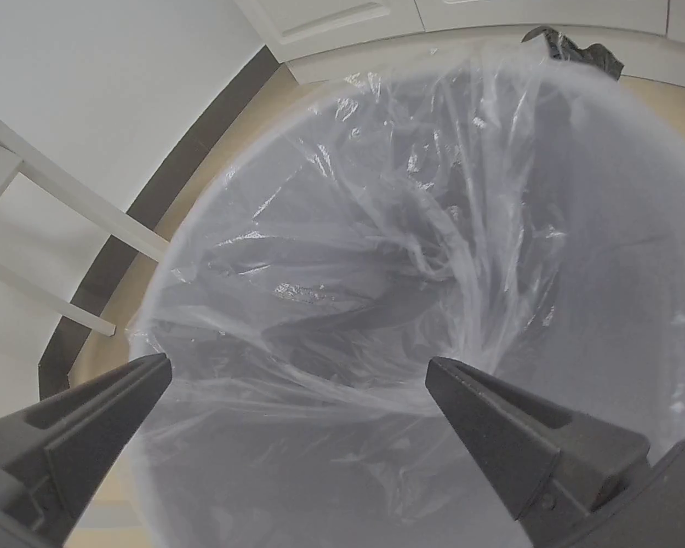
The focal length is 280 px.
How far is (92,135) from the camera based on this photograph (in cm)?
45.4

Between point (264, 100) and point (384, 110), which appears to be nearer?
point (384, 110)

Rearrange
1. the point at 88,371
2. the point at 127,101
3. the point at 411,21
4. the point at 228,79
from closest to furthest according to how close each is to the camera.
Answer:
the point at 411,21 → the point at 127,101 → the point at 88,371 → the point at 228,79

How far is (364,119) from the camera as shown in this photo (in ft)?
0.436

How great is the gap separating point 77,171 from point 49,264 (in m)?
0.250

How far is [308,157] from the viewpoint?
142mm

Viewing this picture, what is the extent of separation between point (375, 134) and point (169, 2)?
84.0cm

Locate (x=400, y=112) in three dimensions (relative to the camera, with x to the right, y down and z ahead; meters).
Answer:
(0.032, -0.081, 0.130)

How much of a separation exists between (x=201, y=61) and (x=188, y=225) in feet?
2.580

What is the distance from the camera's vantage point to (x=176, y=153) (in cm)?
64.5

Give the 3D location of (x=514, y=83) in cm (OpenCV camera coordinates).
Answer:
(8.4, -8.3, 10.3)

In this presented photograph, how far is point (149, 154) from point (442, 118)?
2.480 feet

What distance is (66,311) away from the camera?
443 millimetres

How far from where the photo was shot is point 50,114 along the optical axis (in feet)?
1.160

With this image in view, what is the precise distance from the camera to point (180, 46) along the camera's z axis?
523mm

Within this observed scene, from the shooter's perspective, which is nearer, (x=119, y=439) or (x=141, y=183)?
(x=119, y=439)

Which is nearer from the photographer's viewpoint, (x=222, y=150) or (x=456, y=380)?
(x=456, y=380)

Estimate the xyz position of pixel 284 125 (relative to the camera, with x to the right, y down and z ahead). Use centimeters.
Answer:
(-3.0, -8.0, 13.7)

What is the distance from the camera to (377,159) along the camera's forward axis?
14.7cm

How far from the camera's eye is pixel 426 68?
115 mm

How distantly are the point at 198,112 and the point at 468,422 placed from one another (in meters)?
0.875

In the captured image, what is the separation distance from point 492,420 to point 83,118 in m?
0.823

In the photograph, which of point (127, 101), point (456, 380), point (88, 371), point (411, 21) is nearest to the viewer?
point (456, 380)
